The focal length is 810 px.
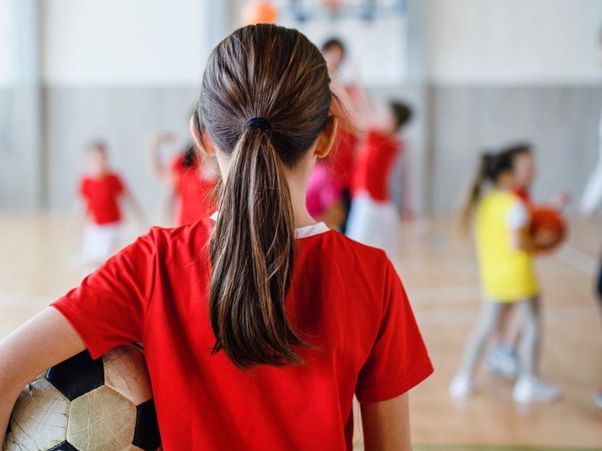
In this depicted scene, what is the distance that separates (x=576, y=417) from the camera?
3.18 meters

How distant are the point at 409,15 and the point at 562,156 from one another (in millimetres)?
2645

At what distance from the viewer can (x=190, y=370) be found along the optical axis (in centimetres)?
104

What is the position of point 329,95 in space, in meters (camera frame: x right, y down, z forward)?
(0.04, -0.18, 1.10)

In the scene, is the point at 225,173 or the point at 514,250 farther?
the point at 514,250

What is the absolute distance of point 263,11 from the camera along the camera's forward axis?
400 centimetres

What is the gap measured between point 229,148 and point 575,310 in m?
4.38

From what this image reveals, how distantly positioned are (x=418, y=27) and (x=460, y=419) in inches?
315

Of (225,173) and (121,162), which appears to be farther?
(121,162)

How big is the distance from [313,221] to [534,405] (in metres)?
2.48

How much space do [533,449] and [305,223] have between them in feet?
6.72

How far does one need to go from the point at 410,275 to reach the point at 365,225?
2.09m

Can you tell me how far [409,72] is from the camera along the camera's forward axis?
34.4ft

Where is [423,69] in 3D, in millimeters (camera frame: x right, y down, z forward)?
(1544, -1983, 10455)

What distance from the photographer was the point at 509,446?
2.86 meters

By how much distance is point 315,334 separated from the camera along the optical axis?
3.42ft

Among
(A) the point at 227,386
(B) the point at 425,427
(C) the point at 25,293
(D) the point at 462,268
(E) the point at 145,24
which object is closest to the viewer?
(A) the point at 227,386

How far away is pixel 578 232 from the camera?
8872 mm

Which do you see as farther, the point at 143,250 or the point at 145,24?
the point at 145,24

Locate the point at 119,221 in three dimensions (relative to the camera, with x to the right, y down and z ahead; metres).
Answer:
(-1.23, -0.02, 5.48)

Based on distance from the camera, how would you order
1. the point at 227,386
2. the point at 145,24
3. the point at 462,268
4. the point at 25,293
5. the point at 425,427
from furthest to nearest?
the point at 145,24 → the point at 462,268 → the point at 25,293 → the point at 425,427 → the point at 227,386

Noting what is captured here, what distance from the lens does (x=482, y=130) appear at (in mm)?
10664

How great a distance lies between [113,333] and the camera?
1.01 m
